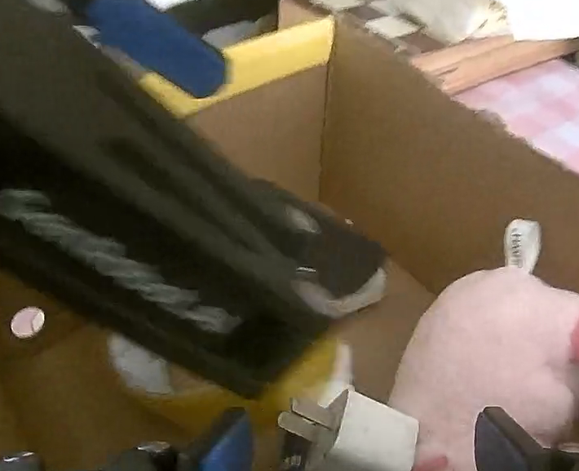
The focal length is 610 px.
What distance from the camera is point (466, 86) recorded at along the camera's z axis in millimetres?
459

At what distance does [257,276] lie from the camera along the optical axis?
0.079 metres

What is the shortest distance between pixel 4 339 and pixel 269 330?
0.757ft

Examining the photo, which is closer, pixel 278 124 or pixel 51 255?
pixel 51 255

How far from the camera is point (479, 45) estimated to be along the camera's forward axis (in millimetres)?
435

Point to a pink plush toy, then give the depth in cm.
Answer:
[500, 361], 20.0 cm

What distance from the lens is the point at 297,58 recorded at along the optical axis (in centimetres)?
28.0

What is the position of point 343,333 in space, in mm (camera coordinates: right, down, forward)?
(26, 47, 290)

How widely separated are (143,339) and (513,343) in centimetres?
15.8

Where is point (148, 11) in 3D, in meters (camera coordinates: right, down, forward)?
(-0.043, -0.067, 0.171)

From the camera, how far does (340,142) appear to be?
31.6 cm

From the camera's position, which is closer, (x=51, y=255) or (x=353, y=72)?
(x=51, y=255)

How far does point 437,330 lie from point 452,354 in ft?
0.042

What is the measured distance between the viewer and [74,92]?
7.8cm

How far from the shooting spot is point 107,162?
70 mm

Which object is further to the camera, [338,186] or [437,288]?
[338,186]

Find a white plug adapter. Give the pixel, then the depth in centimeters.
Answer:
(365, 438), 18.8 centimeters

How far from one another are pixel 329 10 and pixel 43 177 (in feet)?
1.424

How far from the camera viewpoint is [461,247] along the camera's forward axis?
0.879ft
